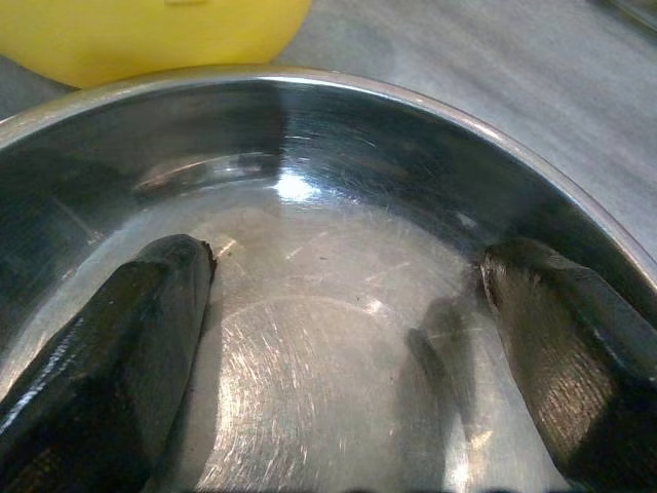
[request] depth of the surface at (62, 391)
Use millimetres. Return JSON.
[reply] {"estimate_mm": 53}
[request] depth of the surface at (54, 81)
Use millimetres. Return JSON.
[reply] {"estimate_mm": 109}
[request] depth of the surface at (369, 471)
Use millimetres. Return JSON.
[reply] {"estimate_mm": 85}
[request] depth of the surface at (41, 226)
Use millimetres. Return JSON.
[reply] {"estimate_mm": 88}
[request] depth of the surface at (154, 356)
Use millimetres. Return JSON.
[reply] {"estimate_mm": 67}
